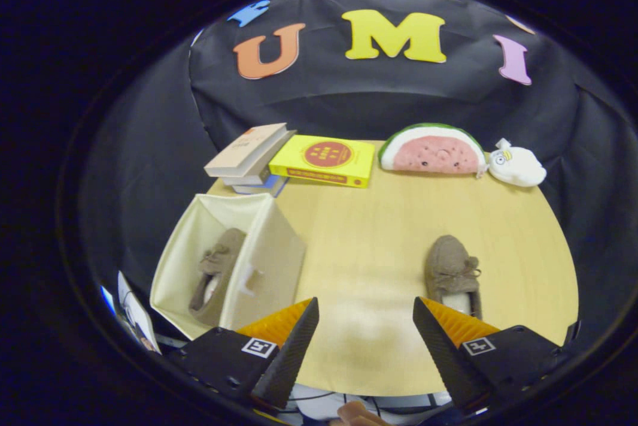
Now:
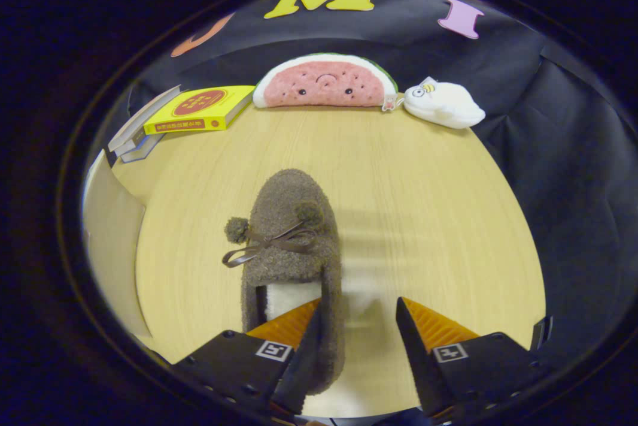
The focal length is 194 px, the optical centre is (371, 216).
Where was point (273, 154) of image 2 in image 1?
[422, 218]
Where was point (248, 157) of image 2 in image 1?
[404, 219]
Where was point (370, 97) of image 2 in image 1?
[469, 168]
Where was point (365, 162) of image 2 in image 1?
[479, 225]
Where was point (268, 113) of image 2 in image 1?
[395, 176]
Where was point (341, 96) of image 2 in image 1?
[451, 168]
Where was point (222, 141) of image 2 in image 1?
[369, 200]
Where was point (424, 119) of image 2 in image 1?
[504, 182]
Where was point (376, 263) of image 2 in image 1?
[491, 285]
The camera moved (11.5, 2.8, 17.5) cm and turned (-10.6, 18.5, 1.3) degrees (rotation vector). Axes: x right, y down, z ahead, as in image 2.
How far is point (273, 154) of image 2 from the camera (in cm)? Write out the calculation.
Same point in image 1: (422, 218)
Lens distortion: too large to triangulate
Depth ≈ 23.5 cm
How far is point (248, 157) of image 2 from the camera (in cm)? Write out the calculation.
Same point in image 1: (404, 219)
Lens distortion: too large to triangulate
Depth ≈ 22.4 cm
